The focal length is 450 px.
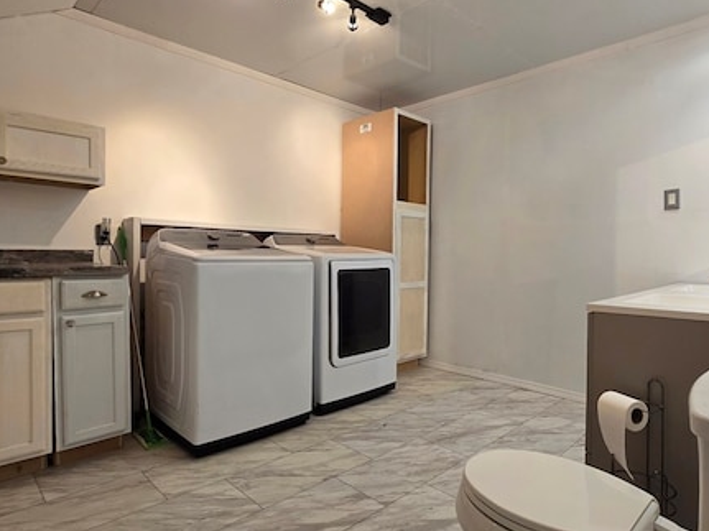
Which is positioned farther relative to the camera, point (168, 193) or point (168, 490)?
point (168, 193)

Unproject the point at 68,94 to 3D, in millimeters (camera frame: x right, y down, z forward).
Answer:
(-1607, -958, 2529)

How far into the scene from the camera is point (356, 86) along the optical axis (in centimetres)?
365

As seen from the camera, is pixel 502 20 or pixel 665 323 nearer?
pixel 665 323

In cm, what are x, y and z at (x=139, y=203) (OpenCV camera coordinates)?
(-135, -39, 280)

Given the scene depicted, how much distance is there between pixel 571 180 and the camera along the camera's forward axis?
10.4ft

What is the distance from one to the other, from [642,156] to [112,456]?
3497 mm

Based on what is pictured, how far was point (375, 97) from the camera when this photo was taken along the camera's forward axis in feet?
12.9

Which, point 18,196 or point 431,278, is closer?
point 18,196

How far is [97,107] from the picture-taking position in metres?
2.63

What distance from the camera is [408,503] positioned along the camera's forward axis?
1796 mm

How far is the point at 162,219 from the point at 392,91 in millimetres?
2154

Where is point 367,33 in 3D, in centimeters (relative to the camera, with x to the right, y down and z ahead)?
(8, -144, 283)

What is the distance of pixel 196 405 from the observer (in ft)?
7.09

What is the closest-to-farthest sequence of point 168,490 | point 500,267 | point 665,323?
point 665,323 < point 168,490 < point 500,267

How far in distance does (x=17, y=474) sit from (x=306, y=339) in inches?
57.9

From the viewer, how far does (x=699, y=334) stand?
4.53 ft

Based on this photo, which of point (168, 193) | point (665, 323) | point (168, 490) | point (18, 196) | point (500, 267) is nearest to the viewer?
point (665, 323)

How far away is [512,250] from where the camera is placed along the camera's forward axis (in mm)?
3458

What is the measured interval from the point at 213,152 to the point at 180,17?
2.73ft

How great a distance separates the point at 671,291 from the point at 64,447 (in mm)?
2962

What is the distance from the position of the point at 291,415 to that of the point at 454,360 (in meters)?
1.78

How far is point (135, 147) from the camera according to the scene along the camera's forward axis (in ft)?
9.11
